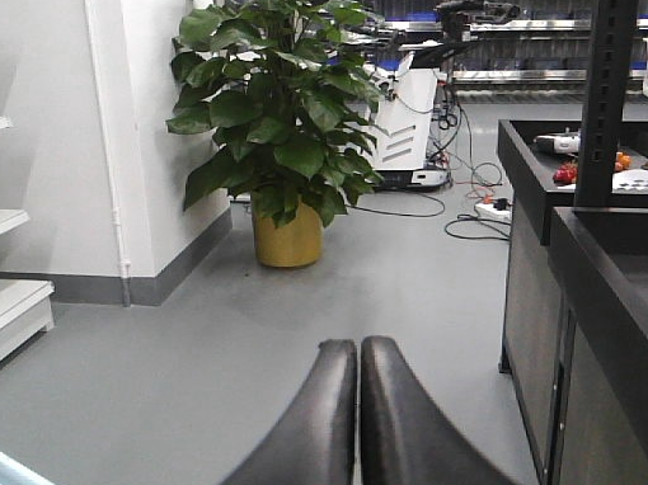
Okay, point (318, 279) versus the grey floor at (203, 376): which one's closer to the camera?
grey floor at (203, 376)
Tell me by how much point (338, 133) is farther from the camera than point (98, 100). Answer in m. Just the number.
0.32
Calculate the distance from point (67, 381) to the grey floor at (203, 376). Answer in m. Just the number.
0.40
